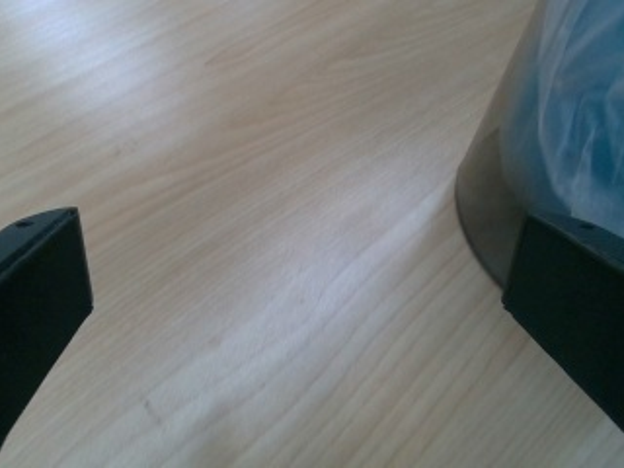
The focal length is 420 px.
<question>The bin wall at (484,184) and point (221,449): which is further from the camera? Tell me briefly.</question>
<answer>The bin wall at (484,184) lies farther out.</answer>
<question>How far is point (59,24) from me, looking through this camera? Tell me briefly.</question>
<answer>Close to 0.285m.</answer>
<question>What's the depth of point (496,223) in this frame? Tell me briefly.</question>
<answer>It's 0.190m away.</answer>
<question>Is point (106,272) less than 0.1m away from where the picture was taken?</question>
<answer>no</answer>
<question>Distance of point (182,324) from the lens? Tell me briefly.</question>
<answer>The depth is 0.182m.</answer>
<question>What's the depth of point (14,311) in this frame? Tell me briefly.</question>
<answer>Looks like 0.061m.</answer>
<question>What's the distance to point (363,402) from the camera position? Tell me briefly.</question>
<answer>I'd say 0.171m.</answer>
